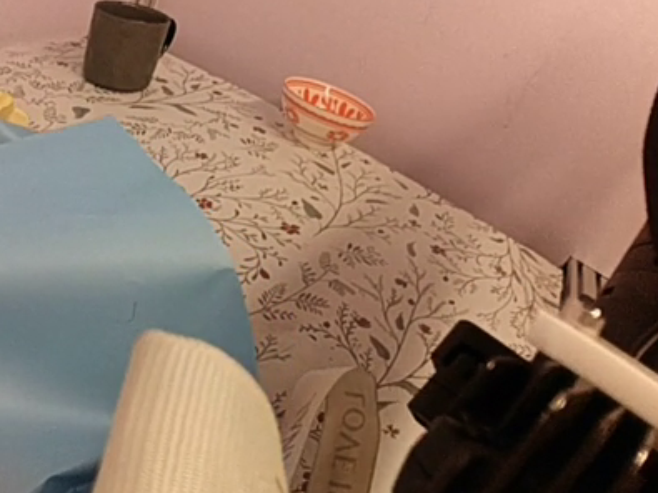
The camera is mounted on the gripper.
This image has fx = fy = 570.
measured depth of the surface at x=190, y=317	0.18 m.
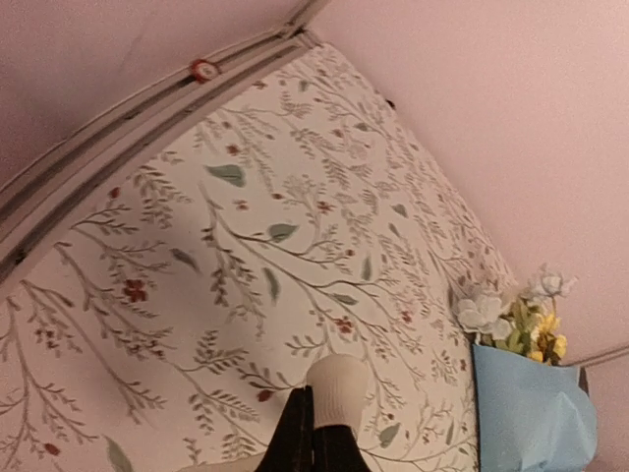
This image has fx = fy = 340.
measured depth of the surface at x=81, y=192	0.18 m.
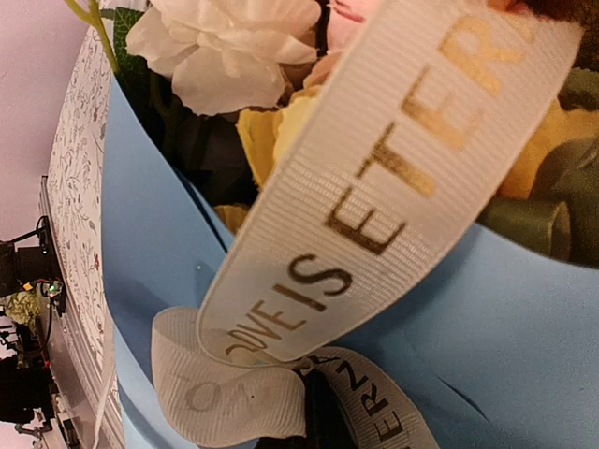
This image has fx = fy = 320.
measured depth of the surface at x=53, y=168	0.44 m.
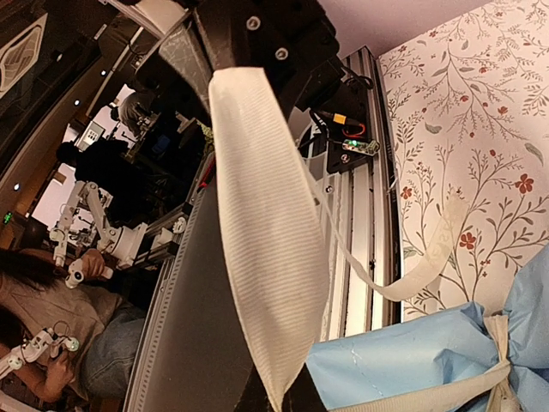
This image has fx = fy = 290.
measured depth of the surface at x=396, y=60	0.43 m.
